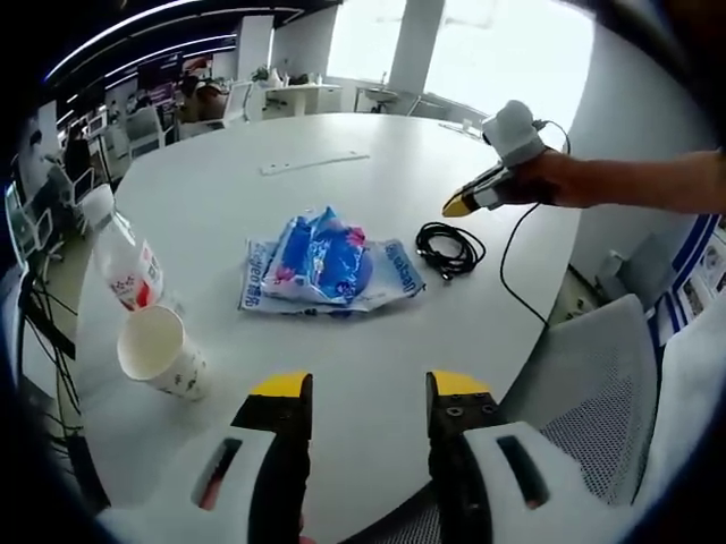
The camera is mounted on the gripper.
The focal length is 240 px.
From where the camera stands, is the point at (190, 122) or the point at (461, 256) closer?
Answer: The point at (461, 256)
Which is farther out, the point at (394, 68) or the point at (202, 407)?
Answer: The point at (394, 68)
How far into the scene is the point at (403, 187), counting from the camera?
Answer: 49cm
